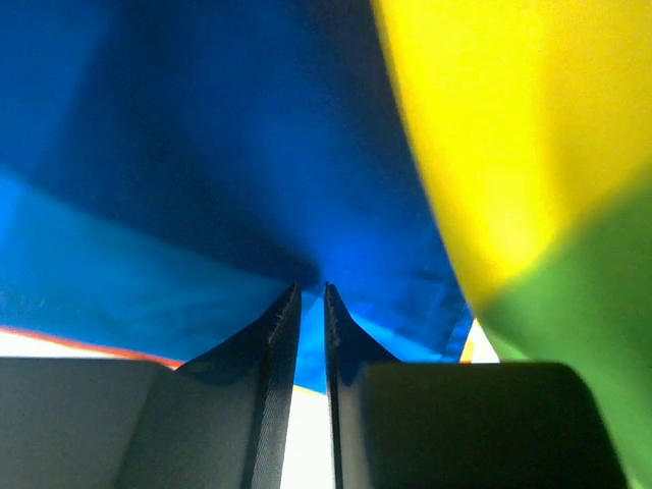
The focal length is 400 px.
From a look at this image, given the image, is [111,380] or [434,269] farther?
[434,269]

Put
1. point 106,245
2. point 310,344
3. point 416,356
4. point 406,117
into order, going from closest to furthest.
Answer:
point 106,245
point 406,117
point 310,344
point 416,356

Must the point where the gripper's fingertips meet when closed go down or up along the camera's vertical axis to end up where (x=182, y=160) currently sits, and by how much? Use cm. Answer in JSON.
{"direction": "up", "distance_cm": 4.2}

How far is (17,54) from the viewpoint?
8.9 cm

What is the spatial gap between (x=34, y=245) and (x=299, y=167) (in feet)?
0.252

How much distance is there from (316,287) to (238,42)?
0.085 metres

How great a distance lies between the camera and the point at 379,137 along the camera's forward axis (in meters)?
0.137

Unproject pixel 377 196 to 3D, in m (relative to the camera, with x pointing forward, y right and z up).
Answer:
(0.145, 0.019, 0.019)

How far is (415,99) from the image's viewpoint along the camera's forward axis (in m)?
0.133

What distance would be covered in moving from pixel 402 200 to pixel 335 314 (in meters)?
0.059

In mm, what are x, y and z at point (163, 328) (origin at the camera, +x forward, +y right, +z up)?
(129, -53, -26)

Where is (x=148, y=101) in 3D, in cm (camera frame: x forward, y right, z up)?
(10.6, -4.7, 3.9)

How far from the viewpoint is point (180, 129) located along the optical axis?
11.2 centimetres

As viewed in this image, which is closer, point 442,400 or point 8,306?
point 442,400

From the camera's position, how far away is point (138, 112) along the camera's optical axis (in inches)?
4.16

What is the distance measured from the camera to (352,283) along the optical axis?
0.513 feet

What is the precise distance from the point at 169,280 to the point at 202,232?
0.060 ft

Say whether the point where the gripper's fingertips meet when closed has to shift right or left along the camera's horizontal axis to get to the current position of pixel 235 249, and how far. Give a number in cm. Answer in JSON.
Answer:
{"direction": "left", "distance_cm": 2.3}

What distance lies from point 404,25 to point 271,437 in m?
0.119

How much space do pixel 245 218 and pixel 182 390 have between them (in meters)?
0.090

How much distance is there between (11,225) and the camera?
100 mm

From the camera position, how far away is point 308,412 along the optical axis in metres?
0.184

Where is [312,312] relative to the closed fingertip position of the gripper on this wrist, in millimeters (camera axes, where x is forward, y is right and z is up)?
(5, 1, -8)

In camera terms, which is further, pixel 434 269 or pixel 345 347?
pixel 434 269

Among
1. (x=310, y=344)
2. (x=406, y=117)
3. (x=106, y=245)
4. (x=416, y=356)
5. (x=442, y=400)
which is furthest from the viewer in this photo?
(x=416, y=356)

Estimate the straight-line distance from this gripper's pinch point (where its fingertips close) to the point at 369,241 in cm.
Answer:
2.9

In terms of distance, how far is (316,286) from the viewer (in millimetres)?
150
